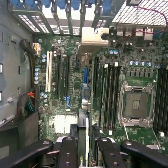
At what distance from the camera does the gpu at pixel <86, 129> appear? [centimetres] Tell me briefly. Maybe 13.1 cm.
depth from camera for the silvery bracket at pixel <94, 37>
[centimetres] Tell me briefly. 11.7 cm.
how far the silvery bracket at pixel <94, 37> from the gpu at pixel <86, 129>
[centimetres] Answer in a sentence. I get 8.4 cm.
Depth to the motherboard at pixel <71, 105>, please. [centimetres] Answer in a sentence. The depth is 30.5 cm.
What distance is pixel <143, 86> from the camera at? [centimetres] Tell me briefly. Looks like 31.3 cm.
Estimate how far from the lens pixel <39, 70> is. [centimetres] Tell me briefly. Estimated at 29.7 cm.
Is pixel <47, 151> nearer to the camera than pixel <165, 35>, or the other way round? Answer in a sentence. That's pixel <47, 151>.
